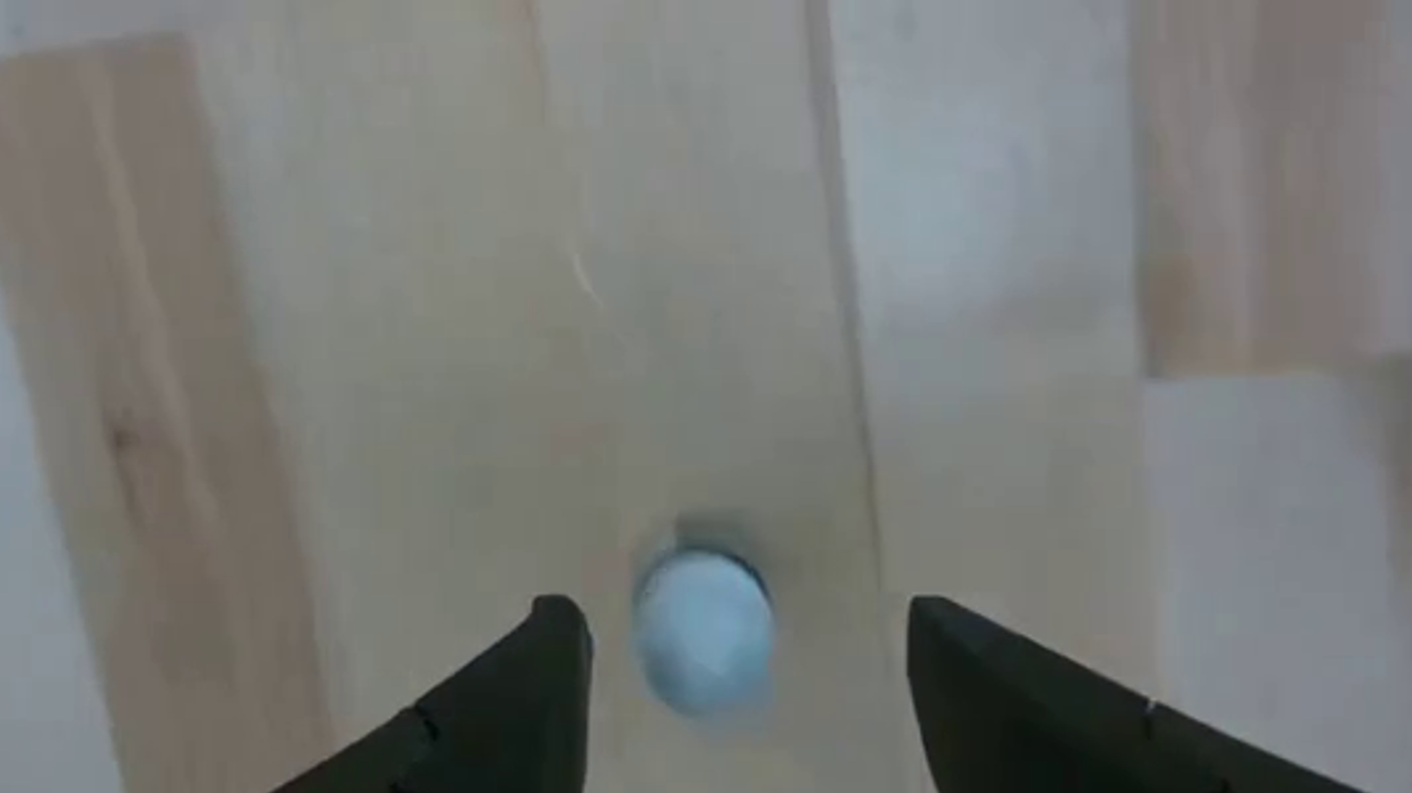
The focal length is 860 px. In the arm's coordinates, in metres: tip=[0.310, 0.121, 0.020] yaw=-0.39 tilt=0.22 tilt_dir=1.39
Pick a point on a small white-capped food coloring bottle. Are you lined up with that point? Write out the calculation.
Small white-capped food coloring bottle: pixel (702, 630)
Going straight down, the gripper lands at: (750, 625)
Gap right in the image ≈ -0.006 m
Gap up in the image ≈ 0.000 m
Image right, in the arm's axes = (cos(yaw), sin(yaw)) = (cos(-0.39), sin(-0.39)) = (0.925, -0.380)
Image up, in the arm's axes = (-sin(yaw), cos(yaw)) = (0.380, 0.925)
Move = gap right · image right + gap up · image up = -0.006 · (0.925, -0.380) + 0.000 · (0.380, 0.925) = (-0.006, 0.002) m
Goal = tip + move = (0.310, 0.121) + (-0.006, 0.002) = (0.304, 0.123) m
Distance to move = √((-0.006)² + 0.002²) = 0.006 m
Lined up (within 0.02 m)? 0.006 < 0.02, so yes
